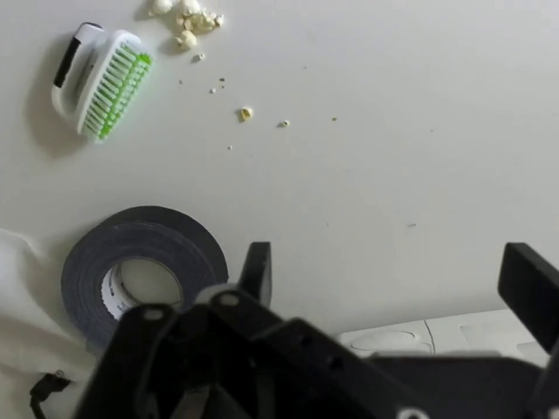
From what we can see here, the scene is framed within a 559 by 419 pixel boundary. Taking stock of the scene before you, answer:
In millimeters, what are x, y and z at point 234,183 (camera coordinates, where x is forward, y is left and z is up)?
(441, 46, 27)

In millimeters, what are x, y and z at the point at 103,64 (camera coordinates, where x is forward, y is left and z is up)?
(380, 152, 126)

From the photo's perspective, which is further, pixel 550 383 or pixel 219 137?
pixel 219 137

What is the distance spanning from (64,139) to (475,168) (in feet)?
1.355

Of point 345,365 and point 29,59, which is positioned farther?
point 29,59

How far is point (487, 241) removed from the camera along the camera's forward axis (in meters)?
0.445

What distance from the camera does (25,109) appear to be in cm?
43.3

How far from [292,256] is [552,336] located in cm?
34.1

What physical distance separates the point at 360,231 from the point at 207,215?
16.1 cm

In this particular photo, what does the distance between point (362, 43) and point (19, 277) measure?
0.424m

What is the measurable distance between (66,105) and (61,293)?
0.200 m

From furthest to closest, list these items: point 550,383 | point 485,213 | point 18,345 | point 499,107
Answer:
point 18,345
point 485,213
point 499,107
point 550,383

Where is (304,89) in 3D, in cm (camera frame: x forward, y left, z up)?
(41.1, -2.5, 11.5)

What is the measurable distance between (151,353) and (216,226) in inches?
14.29

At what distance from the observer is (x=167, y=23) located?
1.320ft

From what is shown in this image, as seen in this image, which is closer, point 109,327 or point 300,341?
point 300,341

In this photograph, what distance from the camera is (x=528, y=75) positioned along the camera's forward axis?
396 mm

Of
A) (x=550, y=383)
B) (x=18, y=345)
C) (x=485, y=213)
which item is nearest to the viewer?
(x=550, y=383)

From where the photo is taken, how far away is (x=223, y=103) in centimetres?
41.9

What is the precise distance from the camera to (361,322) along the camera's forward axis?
479 millimetres

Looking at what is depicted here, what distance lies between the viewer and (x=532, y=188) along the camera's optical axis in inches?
16.78

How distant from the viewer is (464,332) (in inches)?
16.34

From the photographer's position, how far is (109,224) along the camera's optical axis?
0.412m
